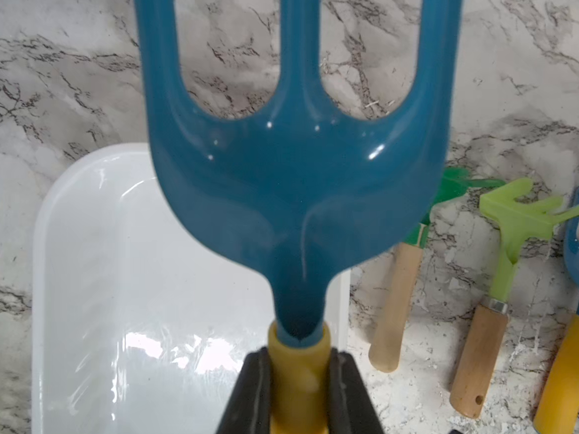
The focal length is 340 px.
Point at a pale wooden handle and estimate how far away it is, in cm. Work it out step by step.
Pixel: (407, 256)
Opposite edges: (380, 370), (408, 244)
Size in pixels = sqrt((408 - 380)^2 + (370 - 244)^2) = 129 px
Actual size: about 9.1 cm
Distance from the camera = focal length * actual size / size in pixels = 340 * 9.1 / 129 = 24.0 cm
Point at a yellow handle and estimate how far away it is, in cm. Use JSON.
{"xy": [564, 390], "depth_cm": 27.9}
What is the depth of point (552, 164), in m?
0.287
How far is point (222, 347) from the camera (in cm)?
24.9
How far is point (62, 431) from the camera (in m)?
0.231
